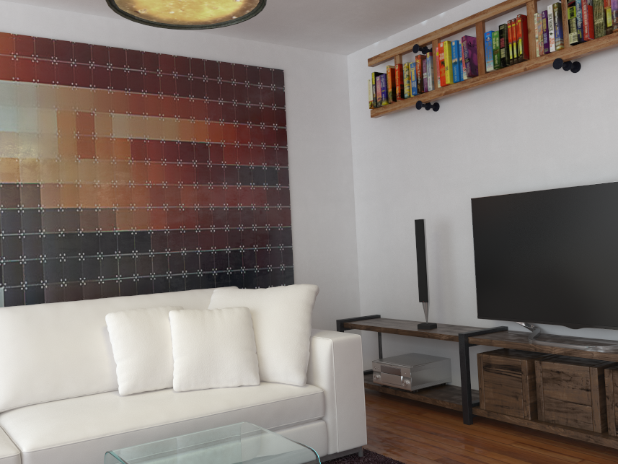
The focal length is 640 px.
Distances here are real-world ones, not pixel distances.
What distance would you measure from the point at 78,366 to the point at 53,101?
166 centimetres

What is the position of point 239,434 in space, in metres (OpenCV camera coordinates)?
(-0.26, 0.75, 2.36)

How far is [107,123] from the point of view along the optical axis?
387cm

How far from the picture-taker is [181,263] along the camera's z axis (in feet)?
13.4

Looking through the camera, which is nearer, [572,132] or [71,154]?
[572,132]

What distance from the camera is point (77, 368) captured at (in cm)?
286

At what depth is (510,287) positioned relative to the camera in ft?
11.6

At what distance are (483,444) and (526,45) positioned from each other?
2102 millimetres

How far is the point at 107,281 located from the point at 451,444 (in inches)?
85.0

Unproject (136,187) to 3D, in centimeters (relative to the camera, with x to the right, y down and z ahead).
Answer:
(-107, -27, 395)

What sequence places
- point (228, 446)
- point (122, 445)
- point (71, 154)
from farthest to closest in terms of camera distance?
point (71, 154) → point (122, 445) → point (228, 446)

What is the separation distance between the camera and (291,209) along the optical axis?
15.1 feet

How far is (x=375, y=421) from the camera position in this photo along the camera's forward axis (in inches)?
148

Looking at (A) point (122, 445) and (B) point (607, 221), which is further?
(B) point (607, 221)

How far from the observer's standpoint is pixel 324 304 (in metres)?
4.74

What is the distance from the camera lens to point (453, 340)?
3695 mm

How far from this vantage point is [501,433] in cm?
341

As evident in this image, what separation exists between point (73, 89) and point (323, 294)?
2223mm

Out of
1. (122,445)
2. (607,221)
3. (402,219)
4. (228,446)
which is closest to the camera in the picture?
(228,446)

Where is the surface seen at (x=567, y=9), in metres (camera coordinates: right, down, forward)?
(1.30, -1.12, 3.23)

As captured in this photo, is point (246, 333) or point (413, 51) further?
point (413, 51)

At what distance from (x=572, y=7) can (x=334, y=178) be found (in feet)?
6.94

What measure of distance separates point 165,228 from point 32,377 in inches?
58.3
